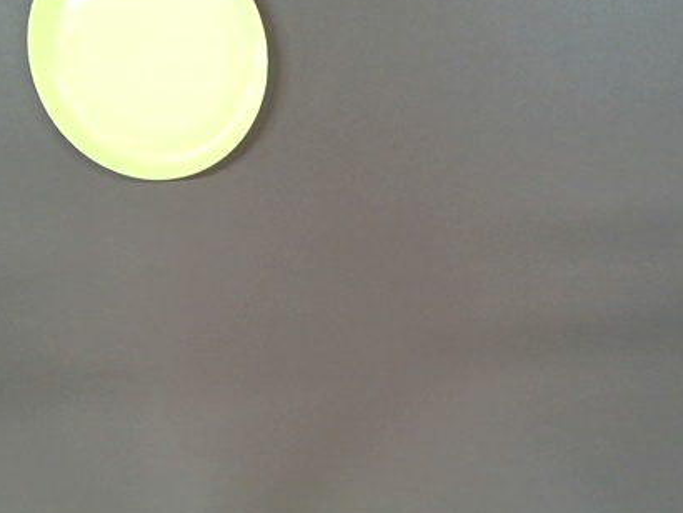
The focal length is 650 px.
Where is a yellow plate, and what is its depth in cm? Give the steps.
Position in the image: (149, 50)
Opposite edges: (29, 51), (267, 51)
Size in pixels = 267 − 29 = 238 px
Physical size ≈ 18.6 cm
Distance from the camera = focal length × physical size / size in pixels = 650 × 18.6 / 238 = 50.8 cm
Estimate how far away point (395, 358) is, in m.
0.615
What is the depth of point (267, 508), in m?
0.676
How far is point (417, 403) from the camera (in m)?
0.633
